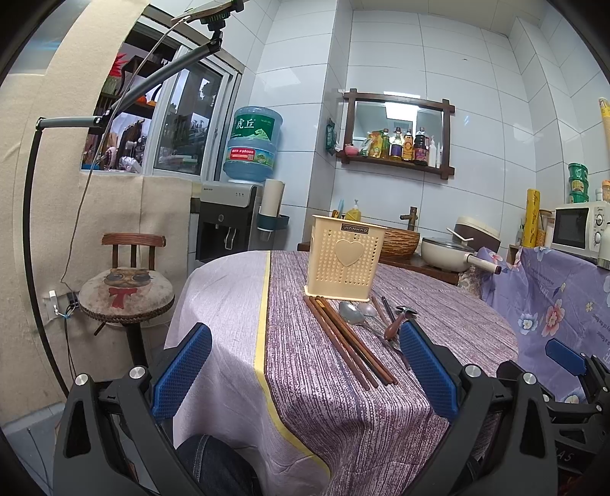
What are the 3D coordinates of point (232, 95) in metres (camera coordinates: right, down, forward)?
(-0.433, -0.942, 1.092)

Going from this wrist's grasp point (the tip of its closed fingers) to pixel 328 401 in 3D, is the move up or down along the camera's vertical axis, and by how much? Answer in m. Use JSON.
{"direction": "down", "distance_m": 0.099}

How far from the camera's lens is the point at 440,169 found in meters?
1.173

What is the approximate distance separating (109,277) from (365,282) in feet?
2.472

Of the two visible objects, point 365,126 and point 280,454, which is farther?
point 365,126

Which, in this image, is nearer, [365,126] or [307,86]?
[307,86]

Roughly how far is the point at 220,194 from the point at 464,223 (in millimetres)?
1272

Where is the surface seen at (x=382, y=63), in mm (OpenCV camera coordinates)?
(570, -1431, 1227)

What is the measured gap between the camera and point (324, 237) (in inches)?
16.62

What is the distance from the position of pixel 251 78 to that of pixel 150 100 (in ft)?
2.254

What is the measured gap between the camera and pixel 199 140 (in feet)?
3.495

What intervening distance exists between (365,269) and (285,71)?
136.5cm

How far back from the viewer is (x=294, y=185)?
1.185 meters

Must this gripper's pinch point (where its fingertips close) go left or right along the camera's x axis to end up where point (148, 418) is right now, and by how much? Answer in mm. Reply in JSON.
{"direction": "left", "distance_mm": 44}

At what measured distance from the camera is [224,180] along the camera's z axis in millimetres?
1176

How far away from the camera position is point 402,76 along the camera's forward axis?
120.1cm

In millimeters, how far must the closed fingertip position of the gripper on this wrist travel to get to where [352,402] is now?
122

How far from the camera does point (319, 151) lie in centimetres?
117.5

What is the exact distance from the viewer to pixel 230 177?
3.626 feet

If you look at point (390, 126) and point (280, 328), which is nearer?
point (280, 328)

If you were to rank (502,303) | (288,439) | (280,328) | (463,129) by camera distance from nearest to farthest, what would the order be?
(288,439)
(280,328)
(502,303)
(463,129)

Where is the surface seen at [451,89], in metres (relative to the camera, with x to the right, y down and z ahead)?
(1.024, -1.165, 1.082)

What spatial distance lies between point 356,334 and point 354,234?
185 mm

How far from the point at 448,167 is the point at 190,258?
1.591 metres

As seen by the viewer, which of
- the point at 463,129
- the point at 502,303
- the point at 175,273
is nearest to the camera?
the point at 502,303

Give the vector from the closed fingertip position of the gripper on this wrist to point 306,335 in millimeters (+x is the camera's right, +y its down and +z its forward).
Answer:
(1, 72, 172)

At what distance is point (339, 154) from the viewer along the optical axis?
1423 mm
